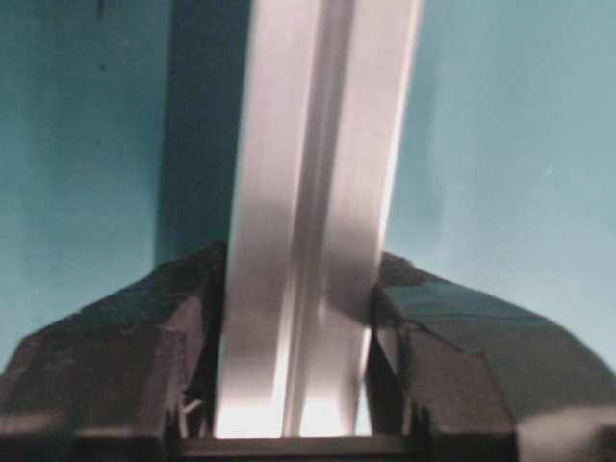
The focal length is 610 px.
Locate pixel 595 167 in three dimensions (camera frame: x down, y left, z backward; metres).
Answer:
(-0.018, -0.089, -0.183)

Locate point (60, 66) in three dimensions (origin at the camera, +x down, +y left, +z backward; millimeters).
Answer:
(-43, 63, -162)

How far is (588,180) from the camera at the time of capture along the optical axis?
18.3 cm

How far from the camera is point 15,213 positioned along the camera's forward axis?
0.559 feet

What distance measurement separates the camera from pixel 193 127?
0.168 meters

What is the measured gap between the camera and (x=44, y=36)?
16.0 cm

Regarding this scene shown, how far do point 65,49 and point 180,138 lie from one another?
37mm

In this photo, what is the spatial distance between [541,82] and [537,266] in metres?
0.055

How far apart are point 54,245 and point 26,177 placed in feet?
0.067

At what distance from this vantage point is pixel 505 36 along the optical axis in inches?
6.86

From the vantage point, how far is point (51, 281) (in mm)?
174

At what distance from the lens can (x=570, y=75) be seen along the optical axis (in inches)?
7.01

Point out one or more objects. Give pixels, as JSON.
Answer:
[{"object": "metal rail", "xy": [308, 220]}]

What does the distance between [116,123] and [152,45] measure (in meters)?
0.023

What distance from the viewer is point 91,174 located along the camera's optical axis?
0.169 m
